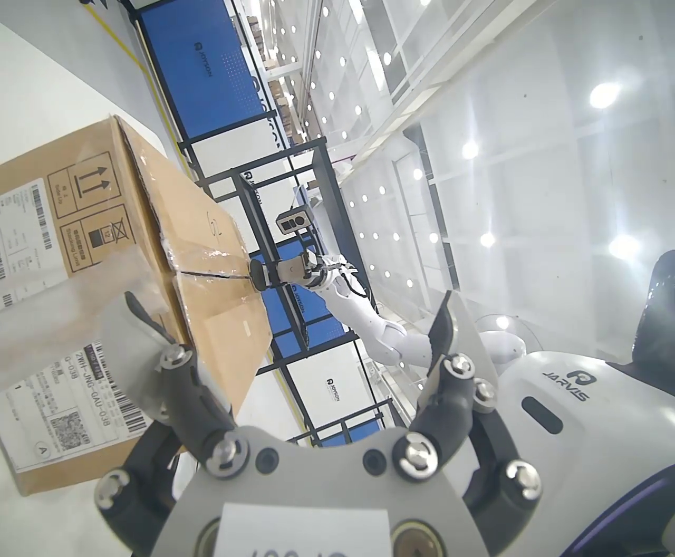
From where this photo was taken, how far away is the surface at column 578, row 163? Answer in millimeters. It's 3766 millimeters away.
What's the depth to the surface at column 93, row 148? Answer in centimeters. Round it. About 16 centimeters.
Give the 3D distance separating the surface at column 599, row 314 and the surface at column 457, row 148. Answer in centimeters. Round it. It comes to 391 centimeters.
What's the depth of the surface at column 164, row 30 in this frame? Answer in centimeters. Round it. Estimated at 246 centimeters.
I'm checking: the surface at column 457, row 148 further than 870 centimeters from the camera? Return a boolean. False
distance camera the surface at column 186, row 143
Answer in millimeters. About 2723 millimeters.
